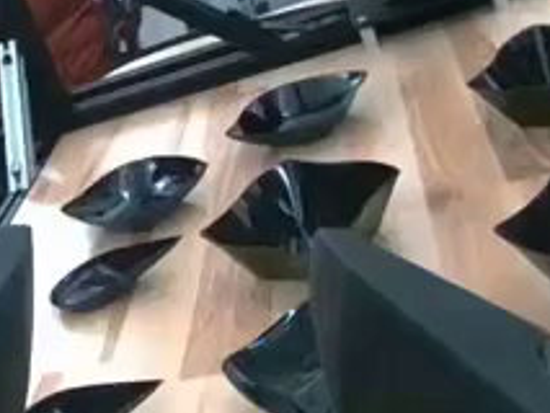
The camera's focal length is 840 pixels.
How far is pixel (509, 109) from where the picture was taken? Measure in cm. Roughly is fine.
54 cm.

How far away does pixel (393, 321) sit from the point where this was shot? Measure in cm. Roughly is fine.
9 cm.

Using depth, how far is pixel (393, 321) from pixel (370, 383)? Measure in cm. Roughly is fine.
1 cm.

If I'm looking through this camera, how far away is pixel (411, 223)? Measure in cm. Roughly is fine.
48 cm.

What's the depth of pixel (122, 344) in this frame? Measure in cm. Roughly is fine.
48 cm.

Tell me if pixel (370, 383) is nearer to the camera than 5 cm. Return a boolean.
False

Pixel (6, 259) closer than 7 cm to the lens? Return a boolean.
False

